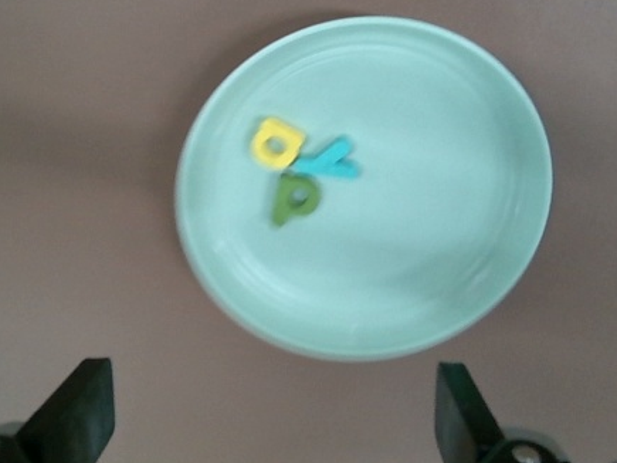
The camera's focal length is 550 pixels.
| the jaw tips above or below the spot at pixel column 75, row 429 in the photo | above |
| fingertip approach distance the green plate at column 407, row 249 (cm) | 16.3 |
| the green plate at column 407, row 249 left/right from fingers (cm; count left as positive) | -6.7 |
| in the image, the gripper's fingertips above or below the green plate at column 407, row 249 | below |
